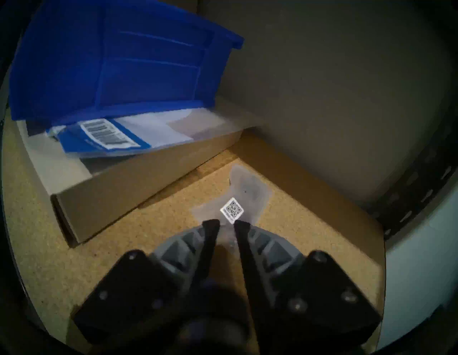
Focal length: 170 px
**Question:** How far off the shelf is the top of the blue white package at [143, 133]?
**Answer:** About 6.0 centimetres.

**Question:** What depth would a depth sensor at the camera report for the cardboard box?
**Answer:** About 7.6 centimetres.

